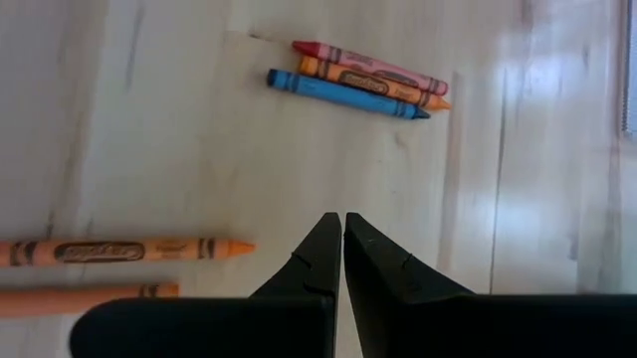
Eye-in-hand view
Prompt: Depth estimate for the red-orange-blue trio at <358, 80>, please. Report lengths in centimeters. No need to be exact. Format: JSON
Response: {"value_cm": 16}

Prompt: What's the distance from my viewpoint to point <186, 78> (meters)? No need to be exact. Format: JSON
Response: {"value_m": 0.14}

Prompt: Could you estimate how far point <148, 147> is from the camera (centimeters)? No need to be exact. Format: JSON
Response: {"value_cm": 13}

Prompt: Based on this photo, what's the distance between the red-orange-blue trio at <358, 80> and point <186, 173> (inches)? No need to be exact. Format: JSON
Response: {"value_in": 4}

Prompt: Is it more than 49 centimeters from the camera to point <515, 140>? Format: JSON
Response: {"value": false}

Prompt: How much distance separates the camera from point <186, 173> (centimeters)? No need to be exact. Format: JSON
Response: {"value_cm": 14}

